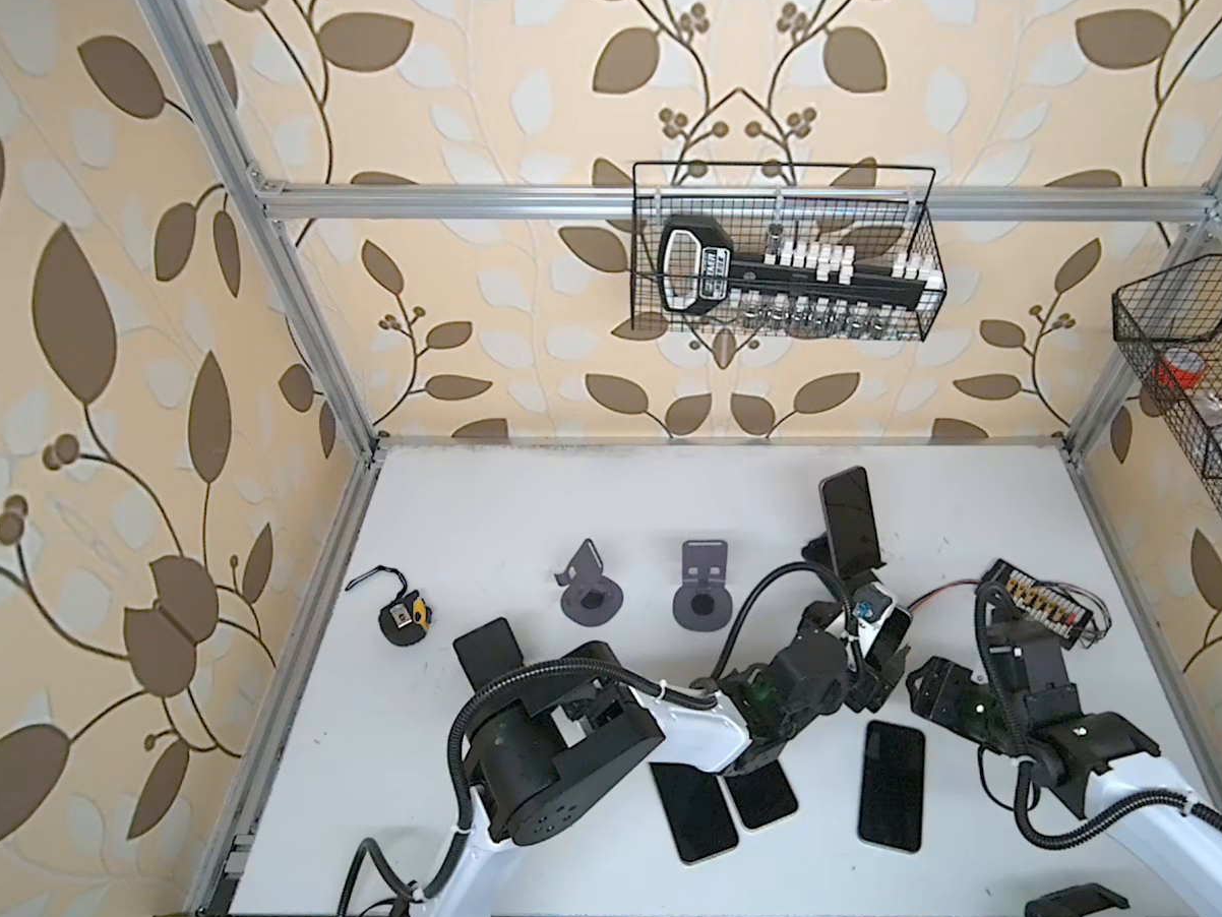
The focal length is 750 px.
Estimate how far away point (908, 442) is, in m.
1.256
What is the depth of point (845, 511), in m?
0.970
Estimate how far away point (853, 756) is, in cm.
89.3
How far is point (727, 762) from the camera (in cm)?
67.7
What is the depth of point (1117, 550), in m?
1.151
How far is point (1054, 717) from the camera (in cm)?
64.9
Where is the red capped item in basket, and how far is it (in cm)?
(1188, 369), 89.4 cm
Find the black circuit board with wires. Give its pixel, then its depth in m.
(1072, 607), 1.012 m
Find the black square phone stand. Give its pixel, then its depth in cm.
(489, 652), 88.1 cm
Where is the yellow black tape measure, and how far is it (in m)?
(413, 615), 0.988 m
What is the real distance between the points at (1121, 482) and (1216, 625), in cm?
28.6
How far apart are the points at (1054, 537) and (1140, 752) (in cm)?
59.1
